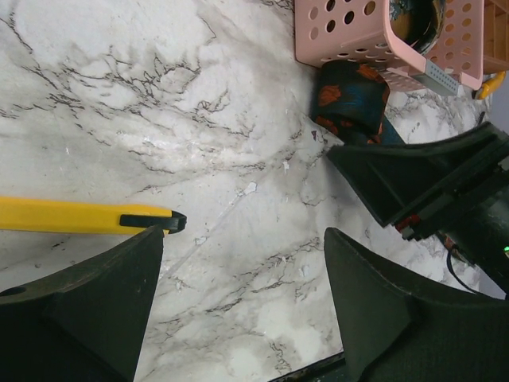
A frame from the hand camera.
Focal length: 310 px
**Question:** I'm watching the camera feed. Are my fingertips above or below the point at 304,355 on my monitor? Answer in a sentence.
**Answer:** The fingertips appear above the point at 304,355 in the shot.

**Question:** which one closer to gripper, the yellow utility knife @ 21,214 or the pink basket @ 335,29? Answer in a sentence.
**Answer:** The yellow utility knife, it's closer.

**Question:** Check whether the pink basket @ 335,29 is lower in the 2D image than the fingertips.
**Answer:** No.

